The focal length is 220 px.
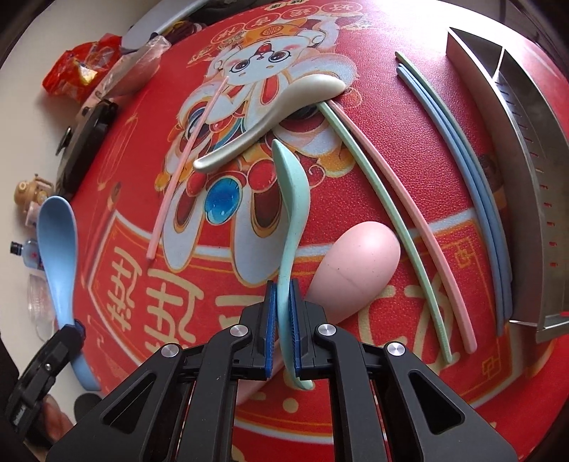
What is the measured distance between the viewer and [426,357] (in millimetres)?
92

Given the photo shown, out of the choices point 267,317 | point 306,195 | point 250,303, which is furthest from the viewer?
point 250,303

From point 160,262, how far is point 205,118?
15.4 centimetres

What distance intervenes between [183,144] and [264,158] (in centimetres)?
10.8

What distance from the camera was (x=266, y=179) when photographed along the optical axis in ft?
0.51

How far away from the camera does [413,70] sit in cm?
12.8

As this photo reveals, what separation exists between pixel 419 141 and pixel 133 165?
320mm

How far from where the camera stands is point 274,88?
0.589ft

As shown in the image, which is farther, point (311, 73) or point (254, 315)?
point (311, 73)

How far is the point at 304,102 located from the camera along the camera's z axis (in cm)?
14.9

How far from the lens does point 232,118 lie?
0.19m

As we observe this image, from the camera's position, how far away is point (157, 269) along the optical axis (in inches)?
6.85

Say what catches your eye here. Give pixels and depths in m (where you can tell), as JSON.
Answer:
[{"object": "lone pink chopstick", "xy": [177, 172], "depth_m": 0.189}, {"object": "pink spoon", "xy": [351, 263], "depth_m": 0.105}, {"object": "green spoon", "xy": [292, 199], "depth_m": 0.108}, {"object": "cream spoon", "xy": [280, 107], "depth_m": 0.153}, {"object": "steel divided utensil tray", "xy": [525, 149]}]

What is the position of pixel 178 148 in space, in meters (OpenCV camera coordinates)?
(-0.109, -0.094, 0.205)

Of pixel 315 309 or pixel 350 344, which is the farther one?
pixel 315 309

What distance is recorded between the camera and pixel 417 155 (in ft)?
0.40

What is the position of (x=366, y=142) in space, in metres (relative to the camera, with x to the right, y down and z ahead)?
(0.057, -0.063, 0.129)

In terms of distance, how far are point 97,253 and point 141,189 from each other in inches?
4.91
